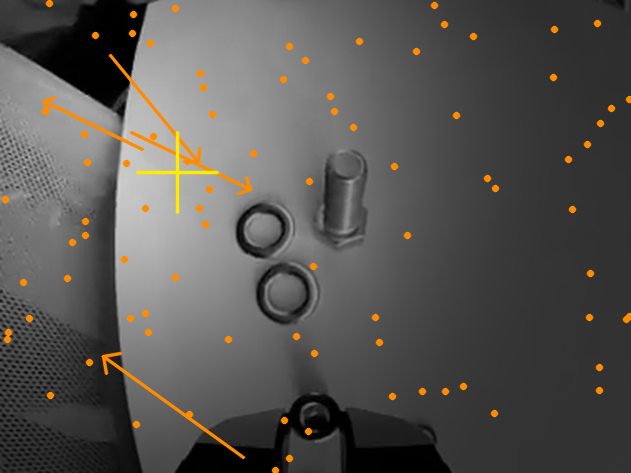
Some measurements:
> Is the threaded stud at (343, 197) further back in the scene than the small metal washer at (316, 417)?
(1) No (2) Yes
(2)
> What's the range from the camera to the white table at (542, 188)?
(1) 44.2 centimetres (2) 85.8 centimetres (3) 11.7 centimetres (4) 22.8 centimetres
(4)
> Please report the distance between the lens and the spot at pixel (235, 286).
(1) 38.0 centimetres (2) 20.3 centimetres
(2)
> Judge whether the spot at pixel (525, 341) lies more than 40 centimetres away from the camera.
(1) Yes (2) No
(2)
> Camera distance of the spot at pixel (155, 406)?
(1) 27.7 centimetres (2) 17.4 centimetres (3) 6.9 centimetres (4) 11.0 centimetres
(2)
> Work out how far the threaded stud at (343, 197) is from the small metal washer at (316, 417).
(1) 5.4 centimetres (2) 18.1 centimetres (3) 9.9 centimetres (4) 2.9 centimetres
(3)
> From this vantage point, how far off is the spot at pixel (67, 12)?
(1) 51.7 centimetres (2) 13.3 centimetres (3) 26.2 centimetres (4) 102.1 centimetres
(1)
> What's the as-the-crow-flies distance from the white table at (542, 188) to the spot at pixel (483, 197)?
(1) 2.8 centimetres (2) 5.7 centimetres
(2)
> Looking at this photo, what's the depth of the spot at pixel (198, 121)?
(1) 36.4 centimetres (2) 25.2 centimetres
(2)
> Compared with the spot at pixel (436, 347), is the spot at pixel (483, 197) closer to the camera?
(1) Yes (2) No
(2)
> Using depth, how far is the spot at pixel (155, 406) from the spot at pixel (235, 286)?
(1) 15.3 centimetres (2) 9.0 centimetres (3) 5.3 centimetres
(2)
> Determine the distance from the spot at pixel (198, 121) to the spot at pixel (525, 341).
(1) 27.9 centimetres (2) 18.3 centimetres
(1)
